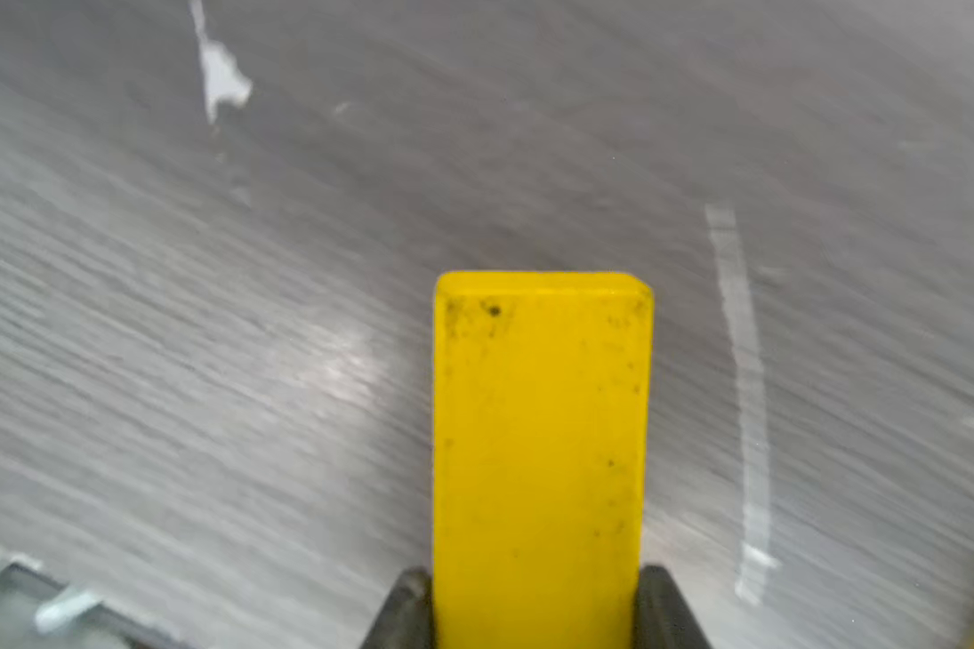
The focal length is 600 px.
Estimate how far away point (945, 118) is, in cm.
10.9
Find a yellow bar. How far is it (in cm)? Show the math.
Pixel: (539, 338)
Edges: (433, 546), (637, 548)
Span in pixels = √((637 − 433)² + (548 − 546)²) = 204 px
Real span ≈ 2.7 cm
Distance from the camera = focal length × real span ÷ span in pixels = 600 × 2.7 ÷ 204 = 7.9 cm
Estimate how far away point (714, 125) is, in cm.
10.8
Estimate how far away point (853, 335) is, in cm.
11.4
